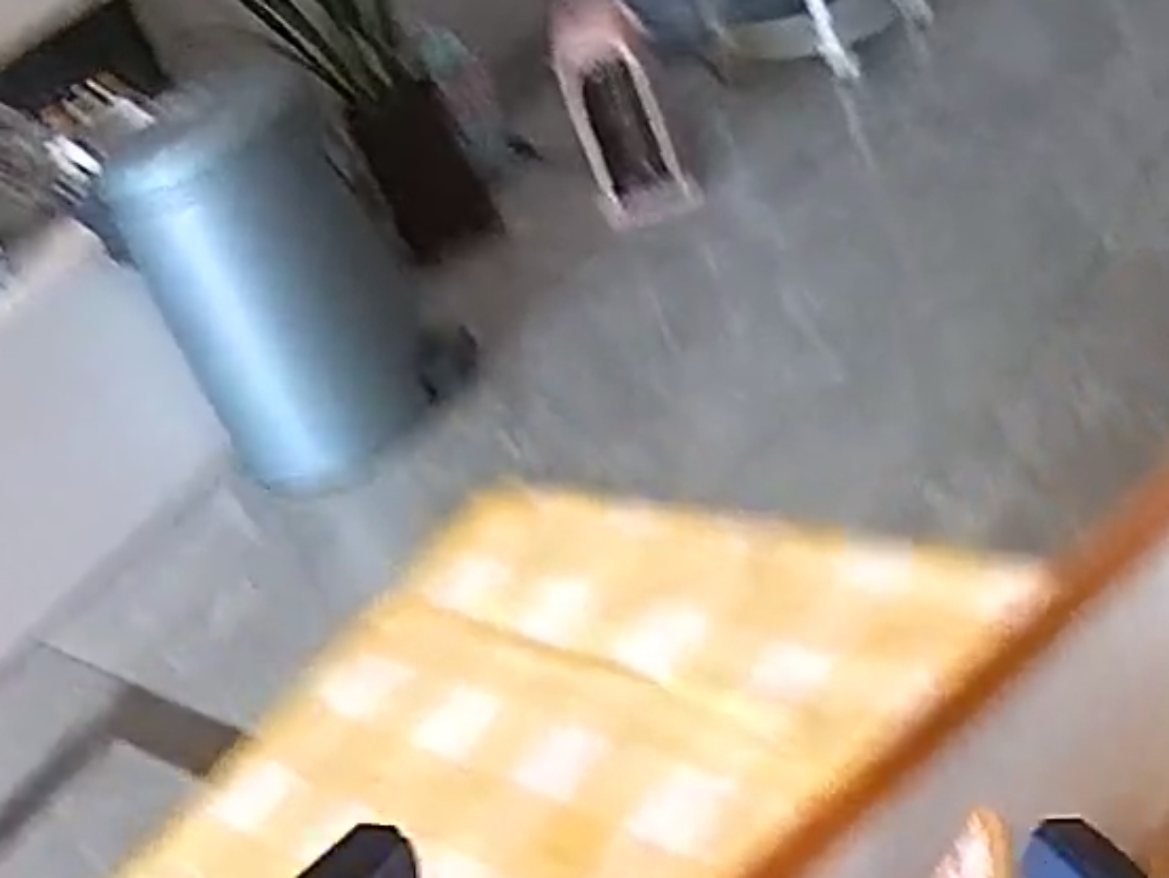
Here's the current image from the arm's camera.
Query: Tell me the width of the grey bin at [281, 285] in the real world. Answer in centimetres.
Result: 23.5 cm
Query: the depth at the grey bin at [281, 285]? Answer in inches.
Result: 59.5 in
